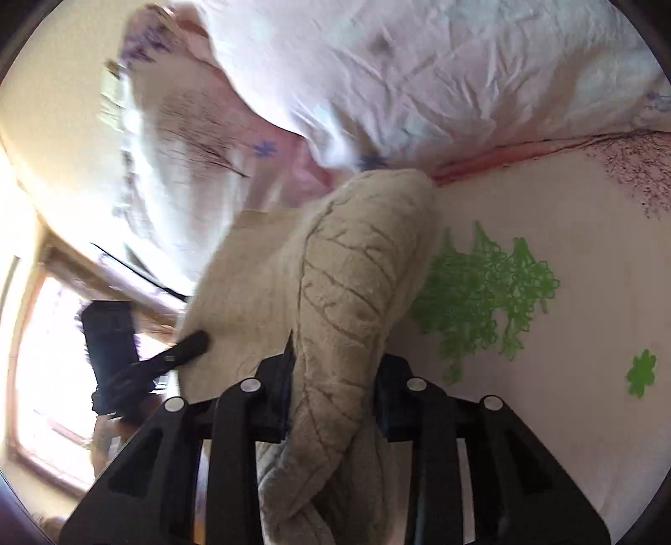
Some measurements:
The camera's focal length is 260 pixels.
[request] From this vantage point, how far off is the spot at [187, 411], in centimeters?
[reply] 6.2
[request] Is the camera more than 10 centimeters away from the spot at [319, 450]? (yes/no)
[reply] No
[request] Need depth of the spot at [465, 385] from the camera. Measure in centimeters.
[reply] 11.8
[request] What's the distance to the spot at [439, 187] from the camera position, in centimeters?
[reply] 20.8
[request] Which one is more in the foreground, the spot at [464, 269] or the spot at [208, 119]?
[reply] spot at [464, 269]
